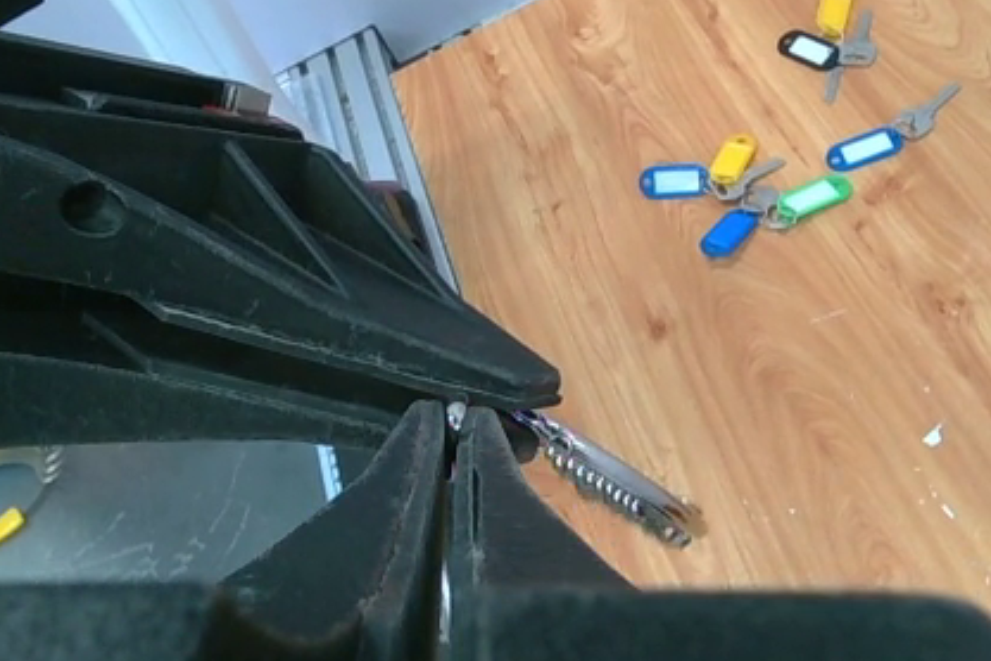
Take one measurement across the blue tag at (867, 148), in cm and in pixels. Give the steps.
Physical size ~ 4.9 cm
Opposite edges: (827, 162), (901, 137)
Size in the image = sqrt((901 - 827)**2 + (162 - 137)**2) = 78 px
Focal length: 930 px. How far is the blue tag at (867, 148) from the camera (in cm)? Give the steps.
Depth = focal length * physical size / size in the image = 930 * 4.9 / 78 = 58.4 cm
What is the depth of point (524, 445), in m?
0.16
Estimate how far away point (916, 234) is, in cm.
56.5
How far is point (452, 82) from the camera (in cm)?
78.1
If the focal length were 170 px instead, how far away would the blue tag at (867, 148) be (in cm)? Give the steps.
Depth = focal length * physical size / size in the image = 170 * 4.9 / 78 = 10.7 cm
